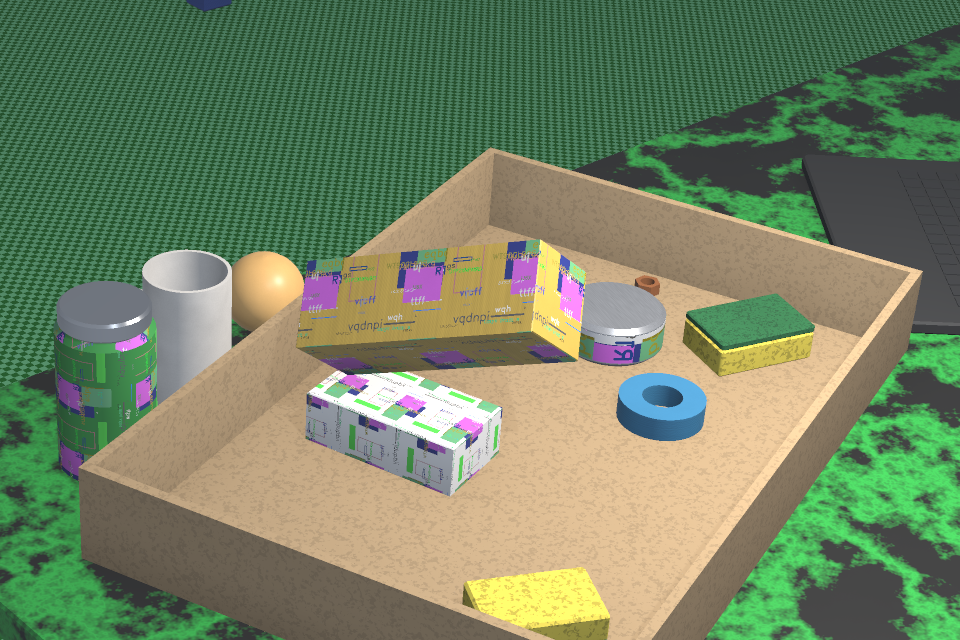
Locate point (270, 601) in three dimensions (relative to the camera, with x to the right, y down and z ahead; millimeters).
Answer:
(-136, 183, 1362)

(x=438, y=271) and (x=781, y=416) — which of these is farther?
(x=781, y=416)

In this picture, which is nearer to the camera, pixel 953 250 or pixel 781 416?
pixel 781 416

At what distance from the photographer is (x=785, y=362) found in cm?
171.5

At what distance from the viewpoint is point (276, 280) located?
1.666 m

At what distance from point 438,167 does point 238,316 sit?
5.744 feet

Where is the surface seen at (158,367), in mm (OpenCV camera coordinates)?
(-241, 36, 1571)

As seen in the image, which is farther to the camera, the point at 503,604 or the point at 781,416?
the point at 781,416

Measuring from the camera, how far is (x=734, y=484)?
155.6cm

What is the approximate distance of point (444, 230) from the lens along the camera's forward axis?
5.920ft

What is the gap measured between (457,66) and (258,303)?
7.061ft

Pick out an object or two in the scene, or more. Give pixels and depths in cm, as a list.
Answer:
- jar (102, 367): 144.7 cm
- can (620, 324): 168.0 cm

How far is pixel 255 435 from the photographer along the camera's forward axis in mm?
1570

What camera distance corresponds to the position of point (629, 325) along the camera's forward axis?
1680mm

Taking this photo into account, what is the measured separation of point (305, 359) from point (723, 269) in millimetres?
387

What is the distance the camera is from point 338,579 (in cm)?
132.4

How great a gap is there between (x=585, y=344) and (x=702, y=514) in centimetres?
21.9

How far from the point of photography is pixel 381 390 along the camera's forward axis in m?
1.558
